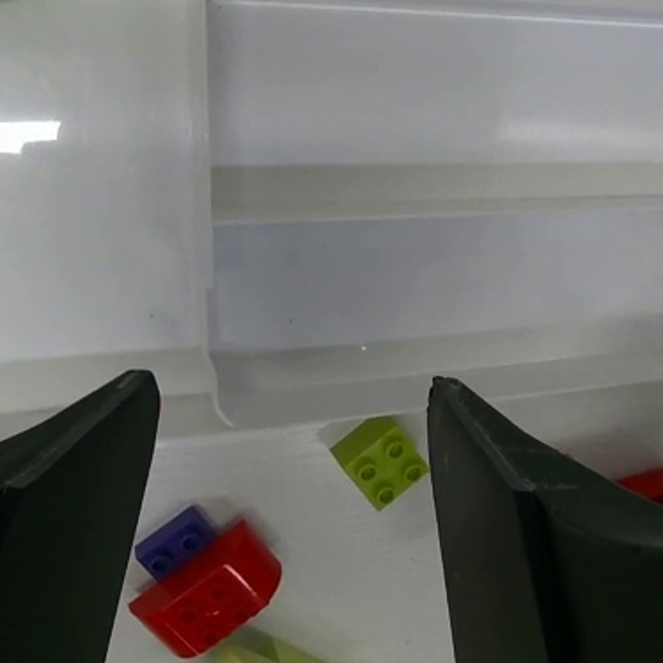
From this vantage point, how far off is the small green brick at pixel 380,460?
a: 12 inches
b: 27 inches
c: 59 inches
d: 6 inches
a
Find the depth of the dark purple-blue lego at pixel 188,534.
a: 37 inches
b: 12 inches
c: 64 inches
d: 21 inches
b
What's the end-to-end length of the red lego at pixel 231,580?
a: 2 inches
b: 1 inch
a
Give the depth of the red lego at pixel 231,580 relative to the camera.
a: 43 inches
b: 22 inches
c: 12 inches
c
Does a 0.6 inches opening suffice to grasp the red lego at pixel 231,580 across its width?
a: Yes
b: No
b
